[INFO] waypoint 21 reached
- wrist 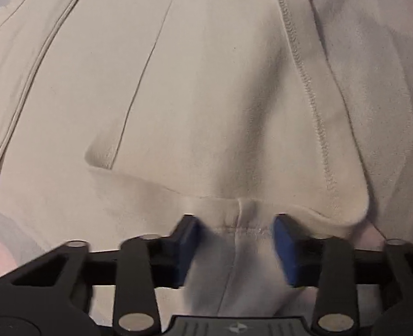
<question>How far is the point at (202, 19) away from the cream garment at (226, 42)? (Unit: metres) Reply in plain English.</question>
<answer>The distance of the point at (202, 19) from the cream garment at (226, 42) is about 0.032 m.</answer>
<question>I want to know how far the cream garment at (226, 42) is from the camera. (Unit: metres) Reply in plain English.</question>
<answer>The distance from the camera to the cream garment at (226, 42) is 0.179 m.</answer>
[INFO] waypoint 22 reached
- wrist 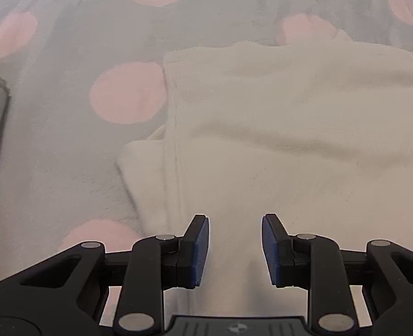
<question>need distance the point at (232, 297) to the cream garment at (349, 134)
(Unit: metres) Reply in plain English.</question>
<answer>The distance of the point at (232, 297) from the cream garment at (349, 134) is about 0.161 m.</answer>
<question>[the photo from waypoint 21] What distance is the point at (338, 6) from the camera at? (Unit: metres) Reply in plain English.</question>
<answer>Looking through the camera, the point at (338, 6) is about 0.166 m away.</answer>
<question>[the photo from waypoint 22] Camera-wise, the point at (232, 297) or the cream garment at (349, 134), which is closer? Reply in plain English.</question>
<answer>The point at (232, 297) and the cream garment at (349, 134) differ in depth, and the closer of them is the point at (232, 297).</answer>
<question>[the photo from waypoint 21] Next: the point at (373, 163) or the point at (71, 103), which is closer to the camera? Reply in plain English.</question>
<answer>Out of the point at (373, 163) and the point at (71, 103), closest to the camera is the point at (373, 163).</answer>
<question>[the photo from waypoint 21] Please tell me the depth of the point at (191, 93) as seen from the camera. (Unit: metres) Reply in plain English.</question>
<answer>As far as I can tell, the point at (191, 93) is 0.183 m from the camera.</answer>
